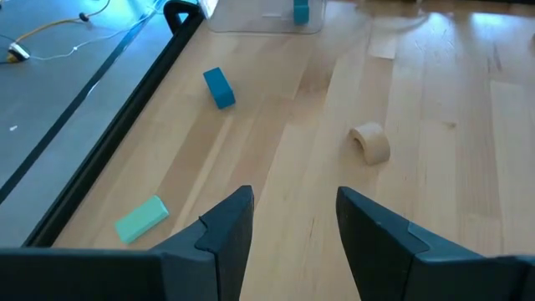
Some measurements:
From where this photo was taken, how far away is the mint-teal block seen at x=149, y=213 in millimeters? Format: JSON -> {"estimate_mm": 347}
